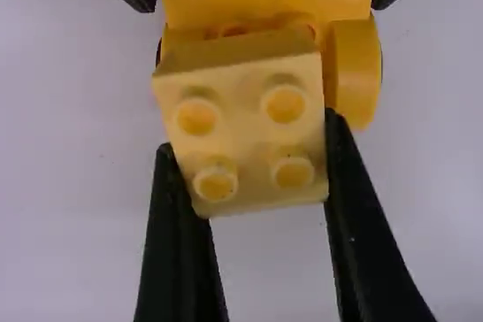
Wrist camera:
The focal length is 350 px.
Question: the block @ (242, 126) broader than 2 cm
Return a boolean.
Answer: true

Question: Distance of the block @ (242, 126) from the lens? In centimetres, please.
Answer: 7

